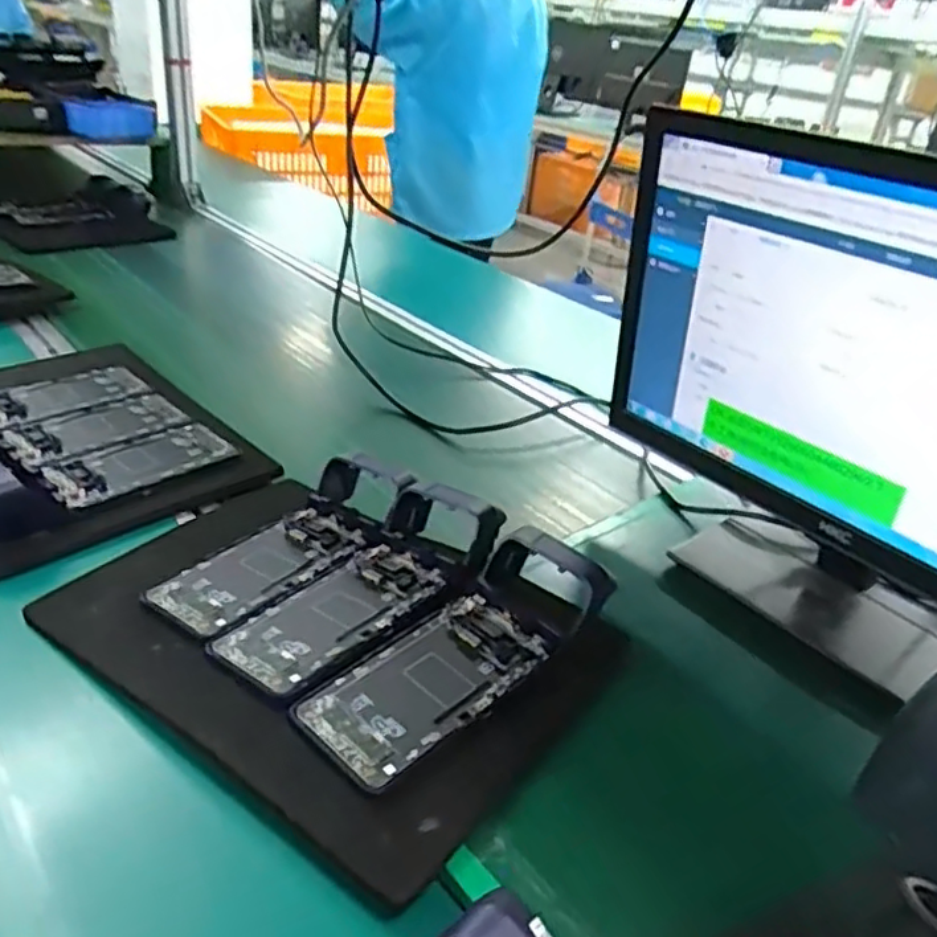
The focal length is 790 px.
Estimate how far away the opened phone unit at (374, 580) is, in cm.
54.1
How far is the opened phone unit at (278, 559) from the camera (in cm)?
59.7
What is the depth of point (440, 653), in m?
0.475
